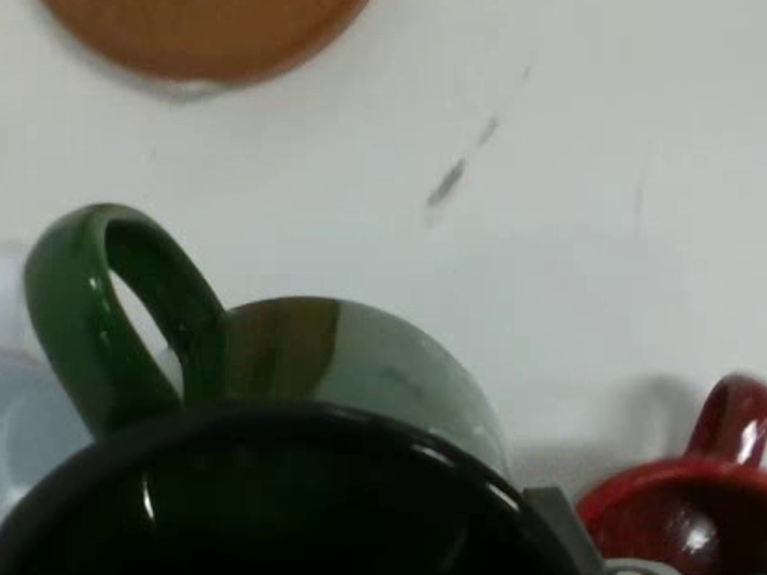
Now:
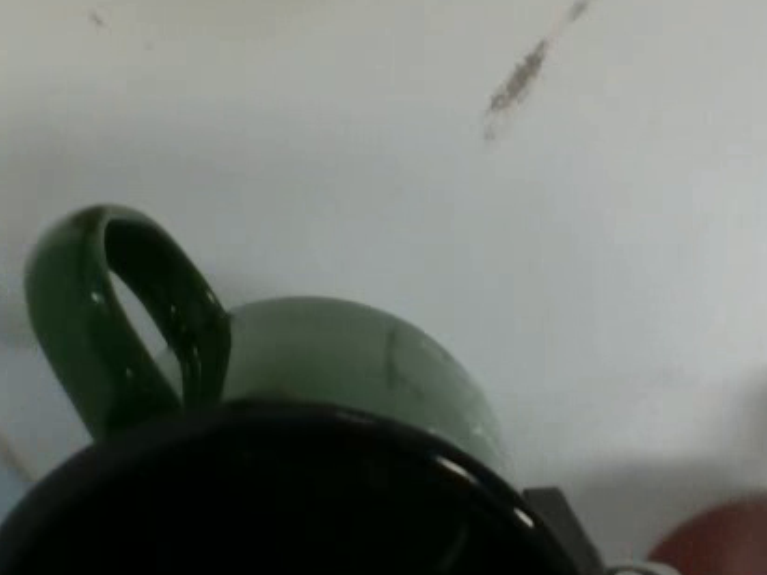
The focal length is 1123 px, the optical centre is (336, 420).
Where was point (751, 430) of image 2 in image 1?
[628, 421]
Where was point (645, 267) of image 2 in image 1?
[543, 307]
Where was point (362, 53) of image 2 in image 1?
[338, 169]
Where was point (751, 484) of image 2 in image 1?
[631, 461]
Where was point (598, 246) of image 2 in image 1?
[509, 294]
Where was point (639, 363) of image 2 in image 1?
[544, 375]
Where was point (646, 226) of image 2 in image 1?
[542, 278]
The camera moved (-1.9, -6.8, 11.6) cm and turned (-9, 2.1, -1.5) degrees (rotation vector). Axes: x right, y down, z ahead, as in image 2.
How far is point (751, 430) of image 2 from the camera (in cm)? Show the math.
Match in image 1: (628, 421)
Lens distortion: small
Corrected for the turn = (628, 421) rotated by (9, -2.1, 1.5) degrees = (590, 251)
Parallax in y = 251 - 430 = -179 px
Pixels from centre = 251 - 420 = -169 px
Depth = (focal length · move down - pixels from centre · move ahead) / parallax = (1123 · (-6.8) - (-169) · 11.6) / (-179) = (-7636.4 - (-1960.4)) / (-179) = -5676 / (-179) = 31.7 cm
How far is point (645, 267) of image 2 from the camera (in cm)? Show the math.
Match in image 1: (543, 307)
Lens distortion: small
Corrected for the turn = (543, 307) rotated by (9, -2.1, 1.5) degrees = (511, 131)
Parallax in y = 131 - 267 = -136 px
Pixels from centre = 131 - 420 = -289 px
Depth = (focal length · move down - pixels from centre · move ahead) / parallax = (1123 · (-6.8) - (-289) · 11.6) / (-136) = (-7636.4 - (-3352.4)) / (-136) = -4284 / (-136) = 31.5 cm
